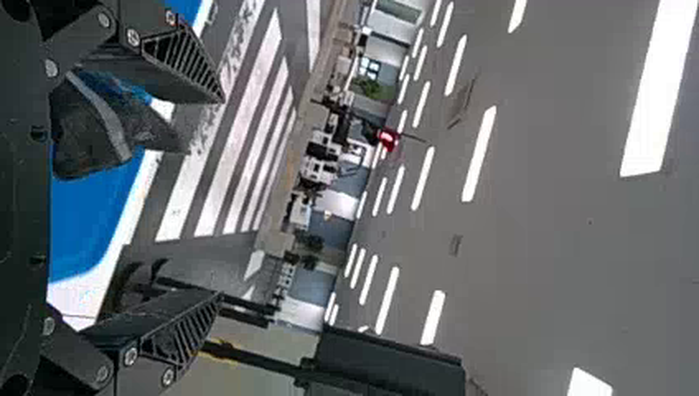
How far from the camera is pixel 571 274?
227.5 cm

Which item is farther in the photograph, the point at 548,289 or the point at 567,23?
the point at 567,23

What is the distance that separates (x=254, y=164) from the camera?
13.668 ft

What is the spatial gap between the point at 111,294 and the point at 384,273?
5428 millimetres

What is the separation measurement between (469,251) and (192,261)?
107.00 inches

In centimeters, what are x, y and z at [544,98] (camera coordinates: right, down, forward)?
(177.1, -89.3, 323.0)

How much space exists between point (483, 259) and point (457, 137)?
236.9 centimetres

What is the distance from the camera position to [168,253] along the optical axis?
8.360ft

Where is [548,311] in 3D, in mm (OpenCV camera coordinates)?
(1323, 769, 2370)

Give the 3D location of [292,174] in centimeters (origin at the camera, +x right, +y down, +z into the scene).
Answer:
(-104.1, -39.8, 645.4)

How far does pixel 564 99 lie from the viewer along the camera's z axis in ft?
9.60

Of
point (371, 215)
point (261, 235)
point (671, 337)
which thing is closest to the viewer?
point (671, 337)

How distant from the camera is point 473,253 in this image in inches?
143.96

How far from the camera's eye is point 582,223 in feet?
7.57

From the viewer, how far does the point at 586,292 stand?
6.919 ft

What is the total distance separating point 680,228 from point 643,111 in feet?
2.64

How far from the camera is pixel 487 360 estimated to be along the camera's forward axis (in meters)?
2.87

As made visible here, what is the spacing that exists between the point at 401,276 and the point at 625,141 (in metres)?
4.12

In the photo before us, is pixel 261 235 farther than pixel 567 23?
Yes

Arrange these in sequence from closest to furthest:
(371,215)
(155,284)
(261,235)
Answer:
1. (155,284)
2. (261,235)
3. (371,215)

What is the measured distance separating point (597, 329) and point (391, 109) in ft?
31.89

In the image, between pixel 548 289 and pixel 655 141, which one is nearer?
pixel 655 141

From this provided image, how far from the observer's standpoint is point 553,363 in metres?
2.19
